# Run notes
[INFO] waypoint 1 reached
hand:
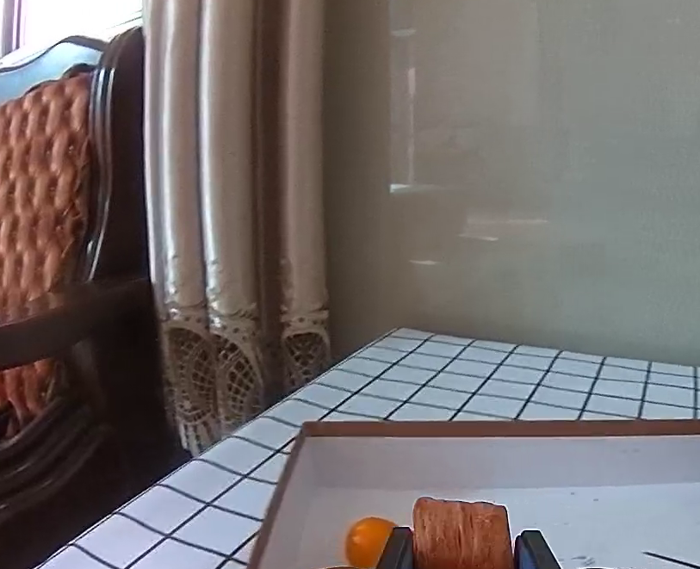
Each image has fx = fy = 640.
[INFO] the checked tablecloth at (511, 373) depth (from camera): 596 millimetres
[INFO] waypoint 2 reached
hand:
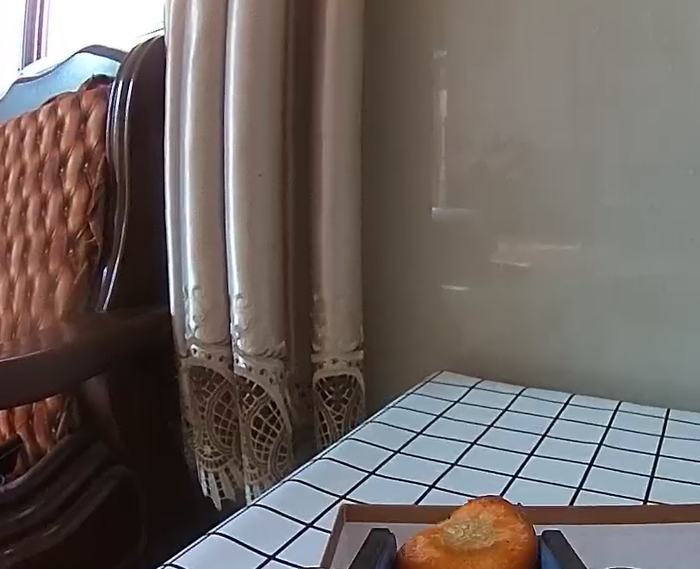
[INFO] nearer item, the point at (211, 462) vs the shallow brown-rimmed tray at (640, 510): the shallow brown-rimmed tray at (640, 510)
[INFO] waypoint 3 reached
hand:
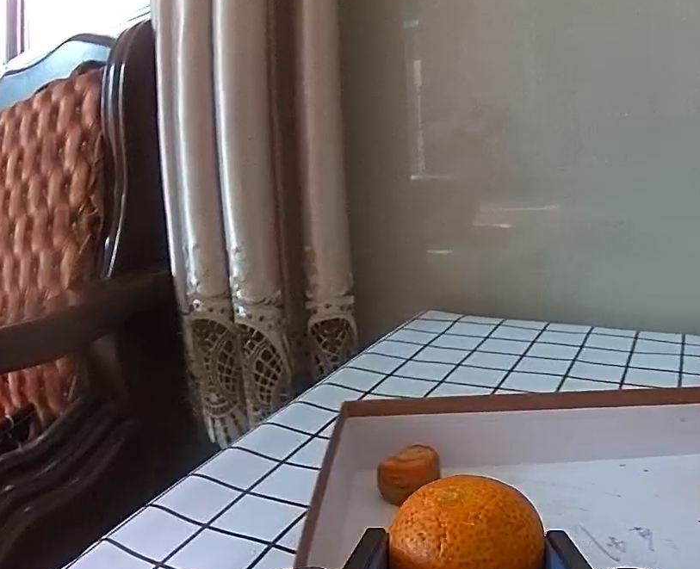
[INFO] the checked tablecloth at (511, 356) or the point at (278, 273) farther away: the point at (278, 273)
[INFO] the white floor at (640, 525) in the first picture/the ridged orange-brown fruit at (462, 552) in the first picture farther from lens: the white floor
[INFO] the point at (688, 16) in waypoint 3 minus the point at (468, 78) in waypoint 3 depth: -132 millimetres
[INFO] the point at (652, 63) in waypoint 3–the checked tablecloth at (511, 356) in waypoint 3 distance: 342 millimetres
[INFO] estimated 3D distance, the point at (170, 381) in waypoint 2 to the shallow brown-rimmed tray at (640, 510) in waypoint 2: 575 millimetres
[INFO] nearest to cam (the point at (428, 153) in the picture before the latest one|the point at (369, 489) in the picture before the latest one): the point at (369, 489) in the picture before the latest one
